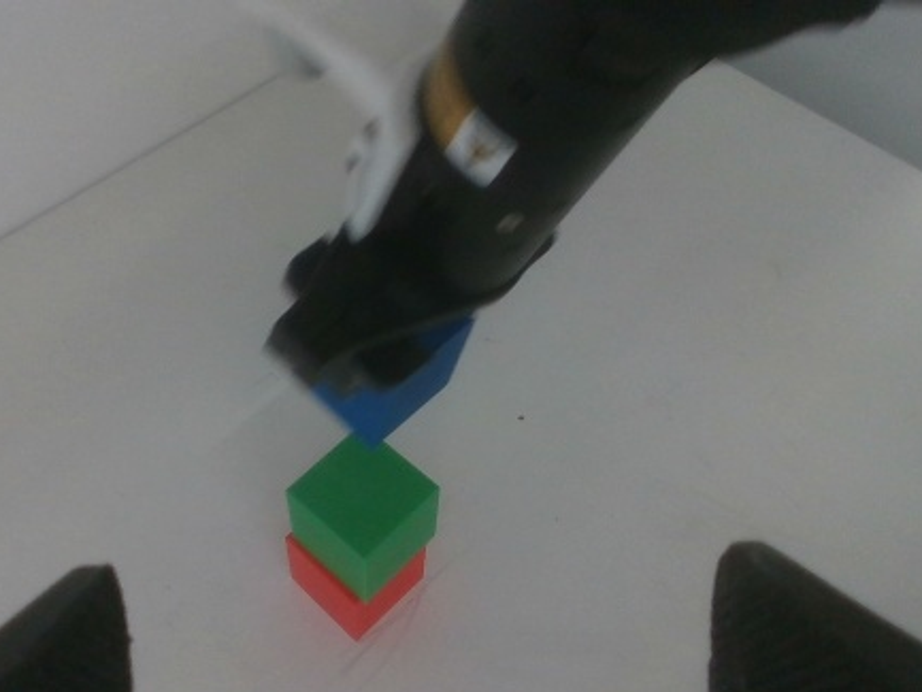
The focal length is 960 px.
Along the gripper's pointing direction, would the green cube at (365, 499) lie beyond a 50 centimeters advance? No.
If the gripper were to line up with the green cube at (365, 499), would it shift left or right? left
